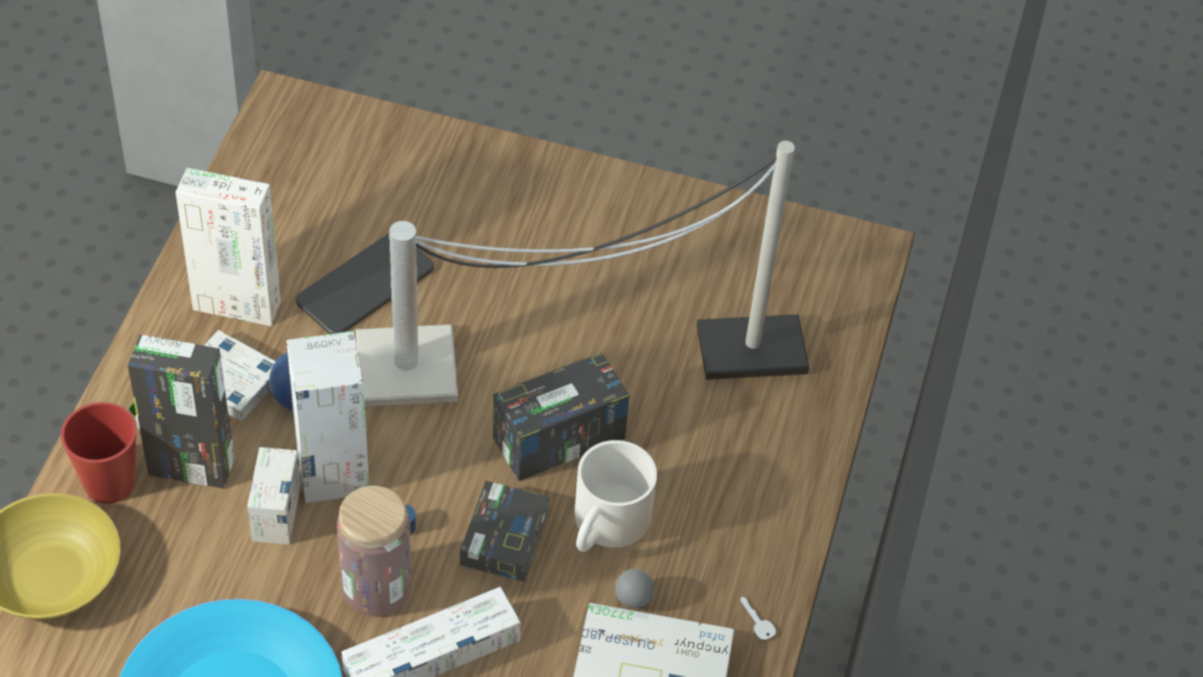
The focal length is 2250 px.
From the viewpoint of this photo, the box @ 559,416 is 2.35m away.
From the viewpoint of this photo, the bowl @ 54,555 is 2.30m away.
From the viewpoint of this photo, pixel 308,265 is 2.56m away.
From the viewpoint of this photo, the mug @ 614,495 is 2.38m away.
